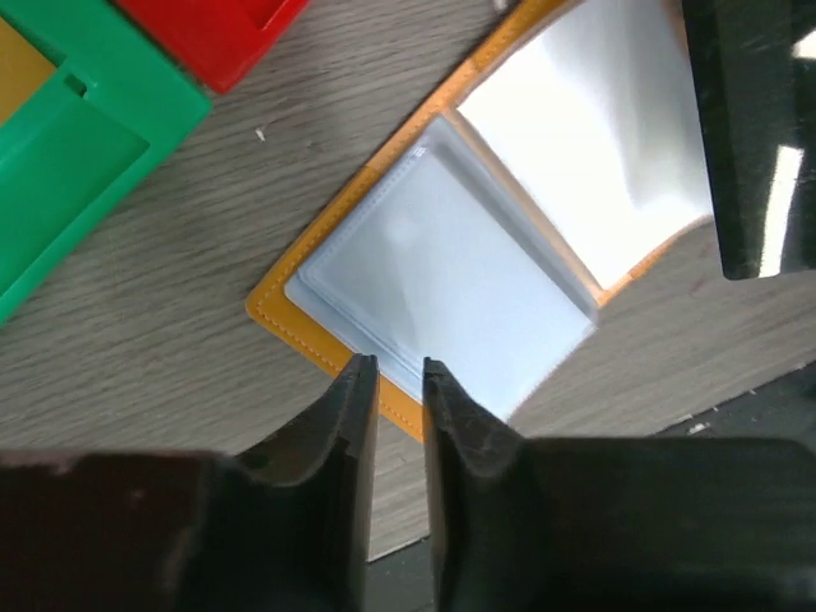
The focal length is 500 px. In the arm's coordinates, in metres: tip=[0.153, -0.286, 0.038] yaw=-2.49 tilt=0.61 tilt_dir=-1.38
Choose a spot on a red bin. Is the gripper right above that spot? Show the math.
Red bin: at (219, 38)
Going straight down, the gripper lands at: (382, 347)
Offset right in the picture ≈ -0.041 m
Offset up in the picture ≈ 0.084 m
Picture right, in the arm's axes = (cos(yaw), sin(yaw)) = (cos(-2.49), sin(-2.49)) = (-0.795, -0.606)
Picture up, in the arm's axes = (-sin(yaw), cos(yaw)) = (0.606, -0.795)
Move = offset right * picture right + offset up * picture up = -0.041 * (-0.795, -0.606) + 0.084 * (0.606, -0.795) = (0.083, -0.042) m
New position = tip + move = (0.153, -0.286) + (0.083, -0.042) = (0.236, -0.328) m
Length of the move = sqrt(0.083^2 + (-0.042)^2) = 0.093 m
Lined up (within 0.02 m)? 0.093 >= 0.02, so no
